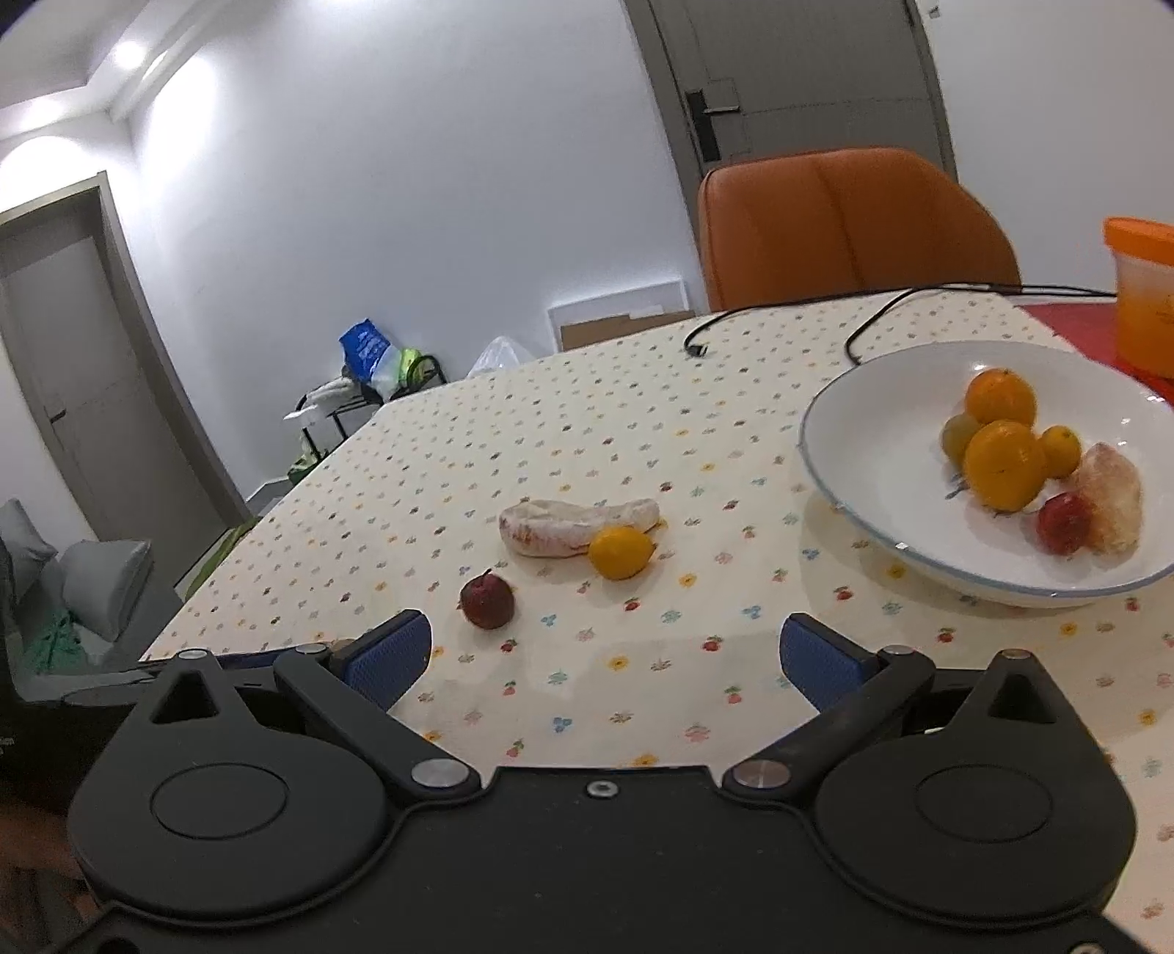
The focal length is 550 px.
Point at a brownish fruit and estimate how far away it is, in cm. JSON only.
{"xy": [486, 597], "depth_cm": 24.0}
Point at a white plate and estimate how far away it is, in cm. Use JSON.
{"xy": [870, 448], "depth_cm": 25.2}
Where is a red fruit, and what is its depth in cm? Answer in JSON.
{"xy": [1065, 518], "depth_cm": 15.9}
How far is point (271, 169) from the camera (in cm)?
160.3
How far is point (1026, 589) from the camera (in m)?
0.129
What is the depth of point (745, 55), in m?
1.197
